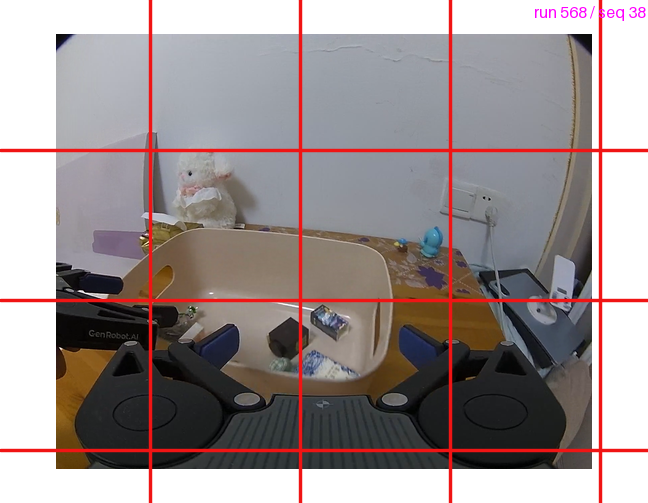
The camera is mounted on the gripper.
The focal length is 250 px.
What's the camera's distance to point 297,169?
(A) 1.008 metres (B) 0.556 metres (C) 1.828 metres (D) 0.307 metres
B
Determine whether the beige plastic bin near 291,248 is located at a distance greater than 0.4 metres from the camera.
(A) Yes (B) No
B
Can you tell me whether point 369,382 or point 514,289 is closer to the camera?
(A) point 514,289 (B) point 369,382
B
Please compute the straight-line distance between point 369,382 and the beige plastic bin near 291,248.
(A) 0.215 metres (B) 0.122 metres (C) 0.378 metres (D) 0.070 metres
A
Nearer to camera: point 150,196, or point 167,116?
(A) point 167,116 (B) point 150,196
A
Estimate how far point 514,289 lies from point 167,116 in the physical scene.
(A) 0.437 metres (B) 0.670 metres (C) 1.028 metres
C
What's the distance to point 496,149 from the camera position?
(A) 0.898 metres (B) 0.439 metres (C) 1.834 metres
B
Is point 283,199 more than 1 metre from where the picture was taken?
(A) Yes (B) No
B
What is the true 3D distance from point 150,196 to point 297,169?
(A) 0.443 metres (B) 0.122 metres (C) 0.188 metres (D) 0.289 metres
A
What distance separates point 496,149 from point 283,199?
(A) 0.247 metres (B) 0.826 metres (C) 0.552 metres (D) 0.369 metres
C
